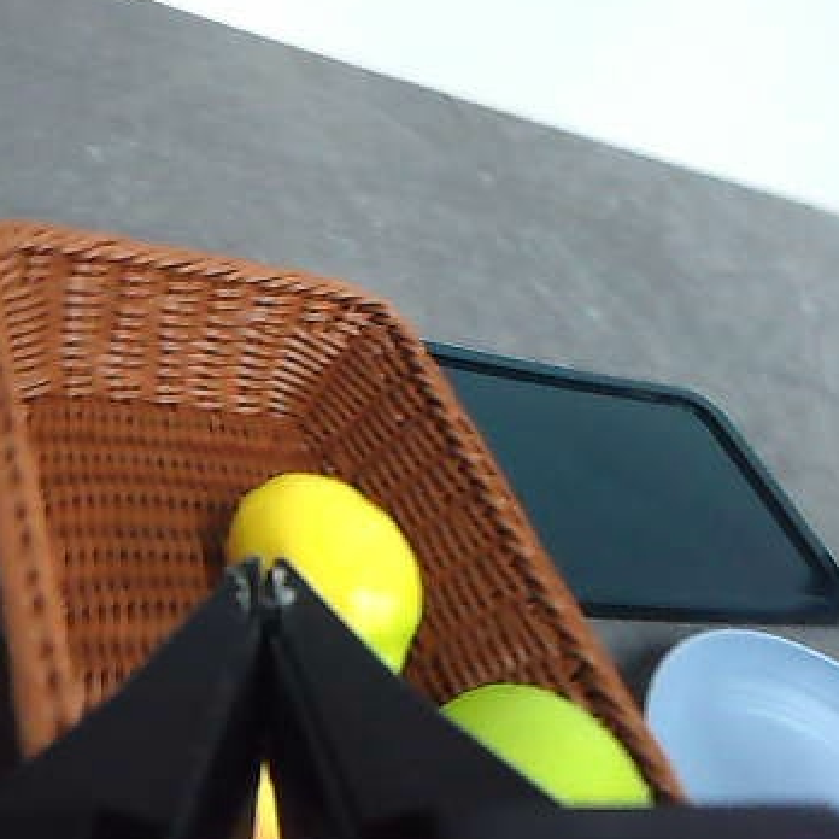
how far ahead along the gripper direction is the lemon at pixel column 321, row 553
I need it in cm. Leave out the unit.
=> 18.0
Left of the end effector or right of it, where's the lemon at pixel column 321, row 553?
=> right
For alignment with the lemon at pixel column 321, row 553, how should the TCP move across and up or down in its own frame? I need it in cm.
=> right by 1.8 and down by 9.7
